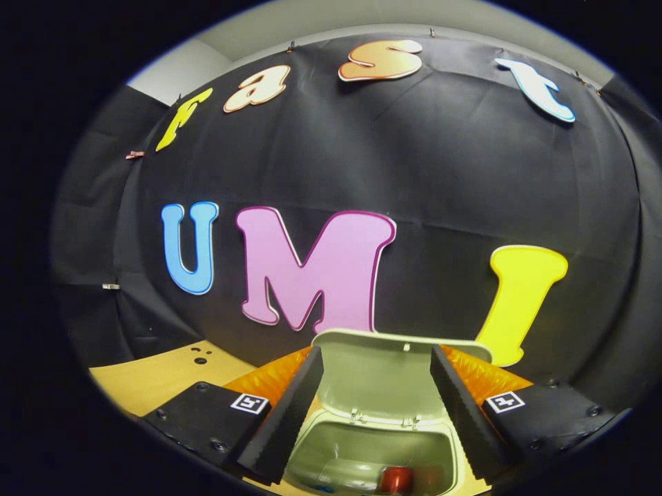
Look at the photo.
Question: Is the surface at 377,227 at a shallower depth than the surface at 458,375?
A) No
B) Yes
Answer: A)

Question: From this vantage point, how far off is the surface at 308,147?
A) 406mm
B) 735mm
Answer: A)

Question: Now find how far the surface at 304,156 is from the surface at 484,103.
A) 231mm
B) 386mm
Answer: B)

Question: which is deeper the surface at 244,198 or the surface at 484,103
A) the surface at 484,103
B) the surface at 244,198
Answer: B)

